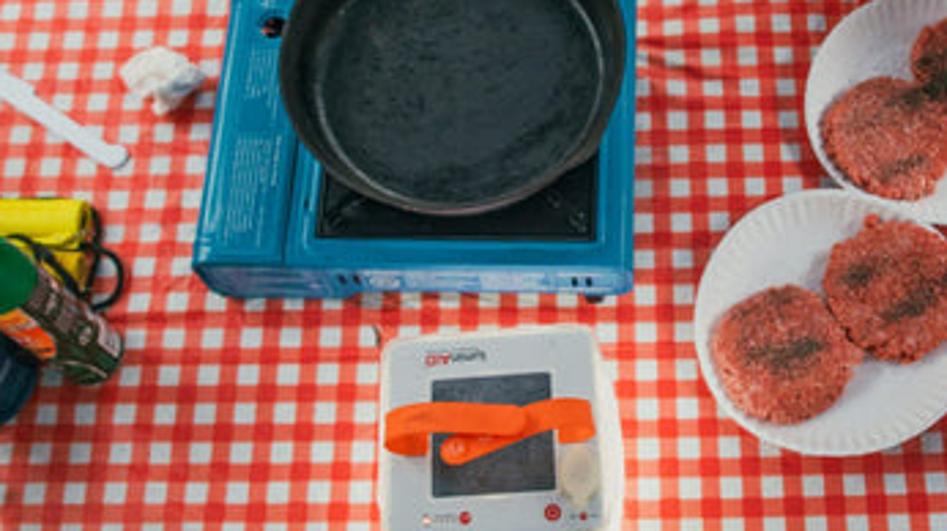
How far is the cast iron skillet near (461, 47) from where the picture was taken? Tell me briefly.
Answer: Estimated at 100.8 centimeters.
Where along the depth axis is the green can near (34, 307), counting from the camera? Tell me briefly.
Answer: Somewhere near 98.1 centimeters.
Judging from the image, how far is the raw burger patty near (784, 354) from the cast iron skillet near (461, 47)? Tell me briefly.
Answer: approx 34.9 centimeters
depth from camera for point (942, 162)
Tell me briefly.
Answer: Somewhere near 111.2 centimeters.
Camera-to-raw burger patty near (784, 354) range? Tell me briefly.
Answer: 104.9 centimeters.
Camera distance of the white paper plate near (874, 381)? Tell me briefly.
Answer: It's roughly 105.9 centimeters from the lens.
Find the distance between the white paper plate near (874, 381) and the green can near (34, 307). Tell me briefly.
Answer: Straight line: 64.7 centimeters.
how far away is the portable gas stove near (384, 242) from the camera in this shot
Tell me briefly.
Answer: Looks like 101.7 centimeters.
